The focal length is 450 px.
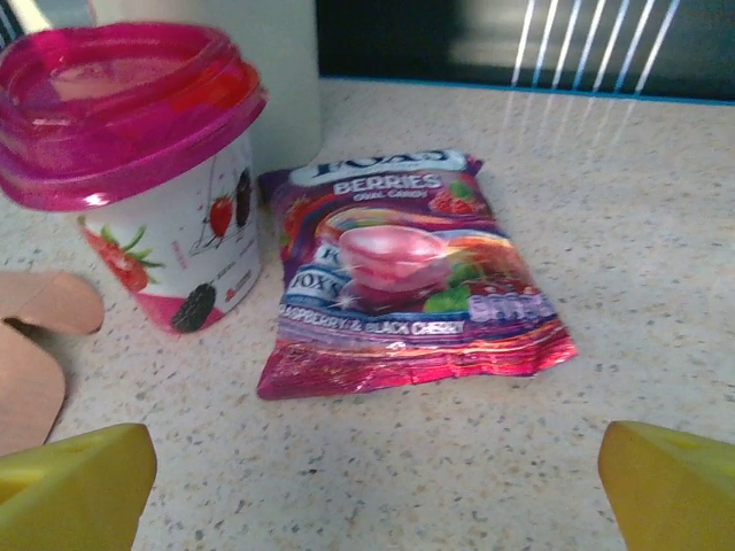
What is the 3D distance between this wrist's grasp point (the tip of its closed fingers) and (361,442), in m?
0.088

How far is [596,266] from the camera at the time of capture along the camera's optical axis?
9.53 inches

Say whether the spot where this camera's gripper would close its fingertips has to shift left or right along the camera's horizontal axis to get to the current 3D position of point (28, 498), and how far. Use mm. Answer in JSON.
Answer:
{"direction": "left", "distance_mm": 50}

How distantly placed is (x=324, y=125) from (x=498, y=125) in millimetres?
136

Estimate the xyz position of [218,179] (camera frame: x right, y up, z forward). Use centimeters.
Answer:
(-5.5, 3.7, 16.5)

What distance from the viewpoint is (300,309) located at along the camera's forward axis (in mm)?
183

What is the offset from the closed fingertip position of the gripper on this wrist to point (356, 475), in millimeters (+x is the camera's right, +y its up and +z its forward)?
(-6, -39, 75)

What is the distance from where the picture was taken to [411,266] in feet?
0.652

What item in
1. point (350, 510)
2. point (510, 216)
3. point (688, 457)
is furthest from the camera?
point (510, 216)

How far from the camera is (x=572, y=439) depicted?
17.6cm

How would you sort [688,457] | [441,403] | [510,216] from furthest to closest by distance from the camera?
[510,216], [441,403], [688,457]

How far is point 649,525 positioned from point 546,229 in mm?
207

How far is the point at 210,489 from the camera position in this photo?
0.165 meters

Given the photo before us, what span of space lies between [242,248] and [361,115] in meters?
0.205

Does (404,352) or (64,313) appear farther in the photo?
(64,313)

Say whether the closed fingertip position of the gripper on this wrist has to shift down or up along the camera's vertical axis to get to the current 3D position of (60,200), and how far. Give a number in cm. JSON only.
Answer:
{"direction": "up", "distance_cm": 5.8}

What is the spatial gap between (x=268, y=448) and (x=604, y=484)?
0.403ft

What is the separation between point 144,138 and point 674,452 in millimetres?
153

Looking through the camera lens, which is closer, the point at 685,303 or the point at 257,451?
the point at 257,451

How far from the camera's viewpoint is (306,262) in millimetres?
195

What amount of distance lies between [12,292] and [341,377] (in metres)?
0.187

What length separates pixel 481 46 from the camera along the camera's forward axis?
399mm

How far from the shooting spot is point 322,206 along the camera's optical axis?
0.214m

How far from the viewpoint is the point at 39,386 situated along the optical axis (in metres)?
0.195

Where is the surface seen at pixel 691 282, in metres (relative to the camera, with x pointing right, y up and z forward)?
(0.169, -0.001, 0.233)

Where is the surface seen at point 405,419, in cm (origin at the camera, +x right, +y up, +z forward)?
(1.5, -5.7, 18.3)

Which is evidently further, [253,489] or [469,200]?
[469,200]
